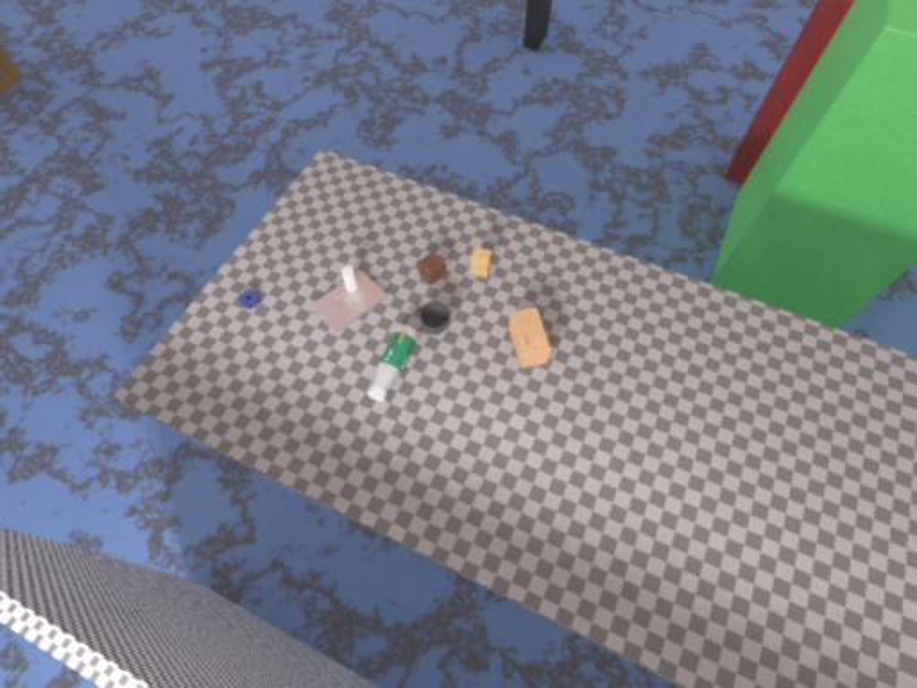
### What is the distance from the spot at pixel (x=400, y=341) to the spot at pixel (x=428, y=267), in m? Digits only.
0.172

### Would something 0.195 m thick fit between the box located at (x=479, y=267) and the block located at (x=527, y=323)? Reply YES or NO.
NO.

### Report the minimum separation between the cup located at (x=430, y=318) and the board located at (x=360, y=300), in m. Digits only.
0.091

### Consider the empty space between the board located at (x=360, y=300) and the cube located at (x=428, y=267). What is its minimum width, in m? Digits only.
0.083

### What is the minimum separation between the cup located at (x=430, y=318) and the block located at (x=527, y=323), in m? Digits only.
0.108

